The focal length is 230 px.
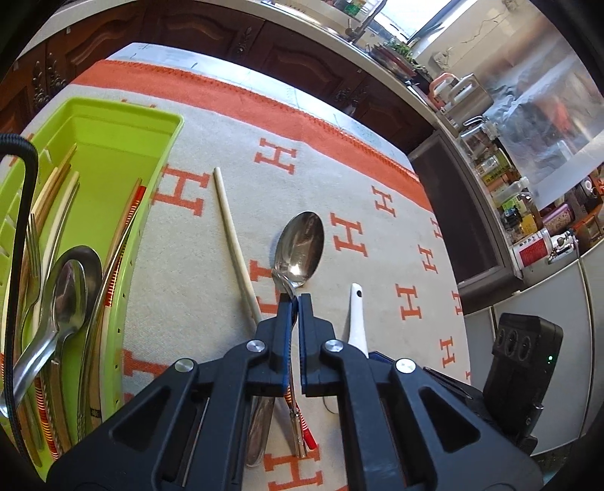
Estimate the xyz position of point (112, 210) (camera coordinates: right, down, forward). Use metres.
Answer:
(-0.135, -0.019, 0.131)

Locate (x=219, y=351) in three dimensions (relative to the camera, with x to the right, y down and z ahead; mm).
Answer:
(-51, 76, 134)

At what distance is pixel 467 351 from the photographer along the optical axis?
292mm

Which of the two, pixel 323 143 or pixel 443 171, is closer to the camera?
pixel 323 143

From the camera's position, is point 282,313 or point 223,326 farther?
point 223,326

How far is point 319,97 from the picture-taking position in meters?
0.682

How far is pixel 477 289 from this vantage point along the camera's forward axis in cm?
53.2

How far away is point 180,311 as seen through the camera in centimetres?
13.3

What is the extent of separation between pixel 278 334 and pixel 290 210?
5.81 inches

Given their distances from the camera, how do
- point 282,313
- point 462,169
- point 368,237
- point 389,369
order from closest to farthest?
point 389,369
point 282,313
point 368,237
point 462,169

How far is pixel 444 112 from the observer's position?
784mm

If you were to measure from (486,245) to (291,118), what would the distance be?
2.139 feet

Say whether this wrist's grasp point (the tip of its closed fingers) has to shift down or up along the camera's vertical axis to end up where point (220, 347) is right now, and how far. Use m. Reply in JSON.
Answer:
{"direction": "down", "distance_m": 0.039}

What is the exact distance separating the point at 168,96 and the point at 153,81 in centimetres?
4.9

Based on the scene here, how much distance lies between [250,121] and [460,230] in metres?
0.706

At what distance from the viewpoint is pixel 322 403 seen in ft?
0.486

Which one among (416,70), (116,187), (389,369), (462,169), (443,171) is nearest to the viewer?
(389,369)

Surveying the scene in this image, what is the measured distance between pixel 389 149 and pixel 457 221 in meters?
0.388

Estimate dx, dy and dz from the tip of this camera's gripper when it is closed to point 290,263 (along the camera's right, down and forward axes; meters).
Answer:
(-0.004, -0.014, 0.047)

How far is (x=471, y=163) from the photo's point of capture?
0.680 meters

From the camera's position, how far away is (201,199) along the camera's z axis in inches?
7.02

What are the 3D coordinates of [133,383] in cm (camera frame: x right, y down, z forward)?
(-10.0, 9.0, 9.4)

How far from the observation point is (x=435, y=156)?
2.434 ft

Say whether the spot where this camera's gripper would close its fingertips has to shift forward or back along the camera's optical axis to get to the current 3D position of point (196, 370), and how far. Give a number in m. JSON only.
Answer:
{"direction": "back", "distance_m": 0.064}

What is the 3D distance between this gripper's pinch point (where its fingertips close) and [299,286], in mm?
58

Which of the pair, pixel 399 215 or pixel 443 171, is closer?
pixel 399 215

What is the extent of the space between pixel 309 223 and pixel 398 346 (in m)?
0.166
